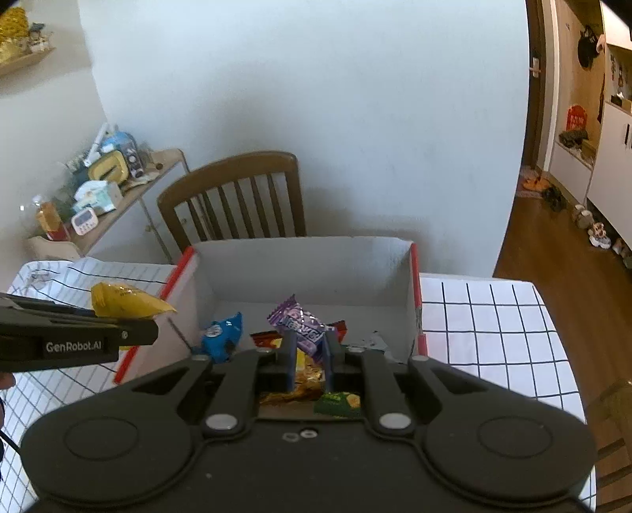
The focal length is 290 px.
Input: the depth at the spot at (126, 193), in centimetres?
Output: 83.6 centimetres.
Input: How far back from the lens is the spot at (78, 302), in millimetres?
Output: 492 millimetres.
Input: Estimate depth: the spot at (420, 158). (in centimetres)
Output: 92.4 centimetres.
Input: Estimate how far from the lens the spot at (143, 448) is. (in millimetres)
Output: 43 millimetres.
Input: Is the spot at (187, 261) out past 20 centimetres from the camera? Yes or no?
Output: Yes.
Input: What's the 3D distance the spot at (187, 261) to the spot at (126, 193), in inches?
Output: 28.0 inches.
